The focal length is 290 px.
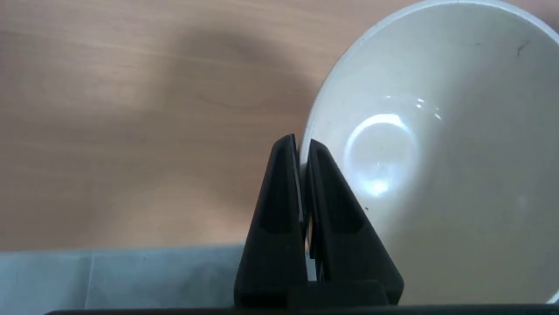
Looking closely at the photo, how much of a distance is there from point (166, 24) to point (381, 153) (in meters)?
0.16

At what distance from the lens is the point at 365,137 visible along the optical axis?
165mm

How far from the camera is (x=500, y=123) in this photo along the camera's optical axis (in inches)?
6.02

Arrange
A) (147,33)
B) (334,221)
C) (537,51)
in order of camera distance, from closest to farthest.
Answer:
(334,221) → (537,51) → (147,33)

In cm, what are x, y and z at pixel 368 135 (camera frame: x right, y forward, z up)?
(5.2, 16.5, 1.5)

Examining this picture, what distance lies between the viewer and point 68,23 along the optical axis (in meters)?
0.16

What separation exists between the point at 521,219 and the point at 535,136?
0.143 ft

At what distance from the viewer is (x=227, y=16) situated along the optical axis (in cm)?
20.9

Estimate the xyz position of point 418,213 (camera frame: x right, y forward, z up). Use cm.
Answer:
(8.4, 17.1, -3.1)

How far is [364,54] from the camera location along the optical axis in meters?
0.13

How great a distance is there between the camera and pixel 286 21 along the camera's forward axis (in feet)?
0.76

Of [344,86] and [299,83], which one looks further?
[299,83]

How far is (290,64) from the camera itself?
215 mm

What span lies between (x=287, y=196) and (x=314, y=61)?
0.17 m

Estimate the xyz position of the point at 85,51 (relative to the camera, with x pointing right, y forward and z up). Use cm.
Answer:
(-11.2, 16.4, 6.4)

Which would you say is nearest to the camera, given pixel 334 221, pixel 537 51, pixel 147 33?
pixel 334 221

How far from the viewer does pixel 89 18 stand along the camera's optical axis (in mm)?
169

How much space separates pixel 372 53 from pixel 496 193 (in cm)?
10.6

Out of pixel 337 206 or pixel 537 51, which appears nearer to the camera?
pixel 337 206

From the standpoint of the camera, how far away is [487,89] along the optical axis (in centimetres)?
14.9

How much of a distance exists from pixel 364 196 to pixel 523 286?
3.29 inches

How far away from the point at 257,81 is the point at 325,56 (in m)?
0.07
